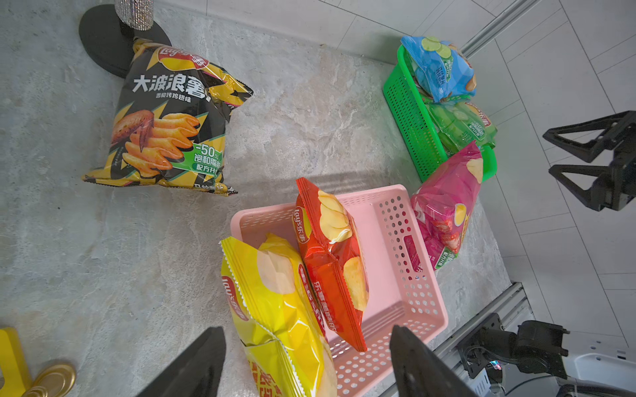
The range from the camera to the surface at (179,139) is 10.4 in.
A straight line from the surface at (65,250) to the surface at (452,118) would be 28.0 in long.
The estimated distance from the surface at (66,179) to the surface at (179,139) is 5.8 in.
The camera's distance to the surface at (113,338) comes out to 10.0 in.
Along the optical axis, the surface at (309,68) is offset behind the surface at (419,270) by 3.4 in.
